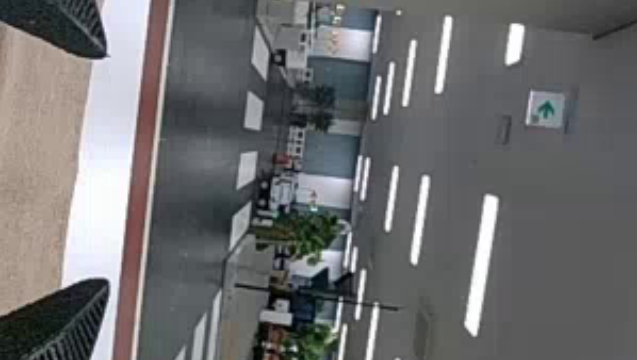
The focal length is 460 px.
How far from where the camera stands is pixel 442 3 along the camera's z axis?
2647 mm

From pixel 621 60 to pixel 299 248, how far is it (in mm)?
7047

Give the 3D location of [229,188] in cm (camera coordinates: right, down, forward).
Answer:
(-122.2, 11.4, 623.7)

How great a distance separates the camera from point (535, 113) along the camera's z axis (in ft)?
10.080

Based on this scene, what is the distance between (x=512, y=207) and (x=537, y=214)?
444 millimetres

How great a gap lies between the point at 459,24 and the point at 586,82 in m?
3.401

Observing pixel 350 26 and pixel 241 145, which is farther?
pixel 350 26

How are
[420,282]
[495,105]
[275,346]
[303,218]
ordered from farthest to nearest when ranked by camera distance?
[275,346], [303,218], [420,282], [495,105]

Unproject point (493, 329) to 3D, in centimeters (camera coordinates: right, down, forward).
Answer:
(143.6, 123.1, 394.7)

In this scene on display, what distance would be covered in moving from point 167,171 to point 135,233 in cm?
69.3

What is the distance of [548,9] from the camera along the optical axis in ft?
8.330

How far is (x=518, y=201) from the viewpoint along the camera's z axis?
375.7 cm

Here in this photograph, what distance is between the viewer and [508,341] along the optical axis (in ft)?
12.004

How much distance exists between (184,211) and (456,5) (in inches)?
110.85

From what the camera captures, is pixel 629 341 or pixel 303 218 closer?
pixel 629 341

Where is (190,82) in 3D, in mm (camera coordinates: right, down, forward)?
(-1083, -830, 3830)

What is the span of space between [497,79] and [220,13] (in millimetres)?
2765

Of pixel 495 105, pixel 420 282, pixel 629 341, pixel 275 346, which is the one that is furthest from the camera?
pixel 275 346

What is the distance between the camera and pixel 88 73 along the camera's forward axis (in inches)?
19.03

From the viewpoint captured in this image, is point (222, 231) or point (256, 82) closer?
point (222, 231)

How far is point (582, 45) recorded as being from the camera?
10.029ft

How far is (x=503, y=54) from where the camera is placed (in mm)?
4410

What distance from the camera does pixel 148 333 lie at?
11.653ft
